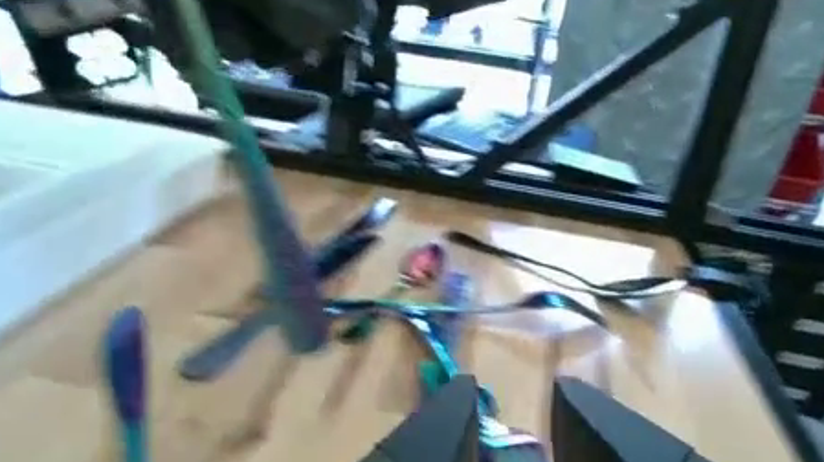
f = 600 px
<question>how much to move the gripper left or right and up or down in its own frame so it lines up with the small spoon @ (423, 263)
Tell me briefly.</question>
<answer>Go 35 millimetres left and 65 millimetres down.</answer>
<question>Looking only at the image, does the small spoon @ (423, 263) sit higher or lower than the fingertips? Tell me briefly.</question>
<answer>In the image, the small spoon @ (423, 263) appears higher than the fingertips.</answer>
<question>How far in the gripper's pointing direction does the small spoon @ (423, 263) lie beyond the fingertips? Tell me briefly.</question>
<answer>334 millimetres ahead.</answer>
